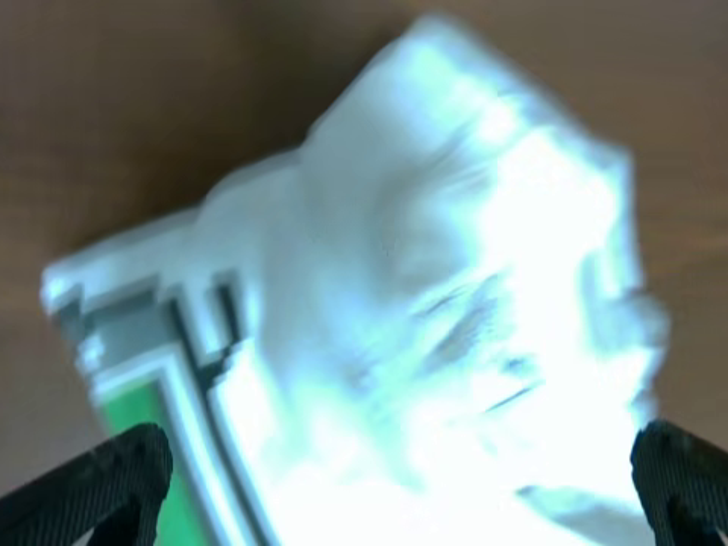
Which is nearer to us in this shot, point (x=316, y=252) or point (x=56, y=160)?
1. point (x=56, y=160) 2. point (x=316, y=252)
2

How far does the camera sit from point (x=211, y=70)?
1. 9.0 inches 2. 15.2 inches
1

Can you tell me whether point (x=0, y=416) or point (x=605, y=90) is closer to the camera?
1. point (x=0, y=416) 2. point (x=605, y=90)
1

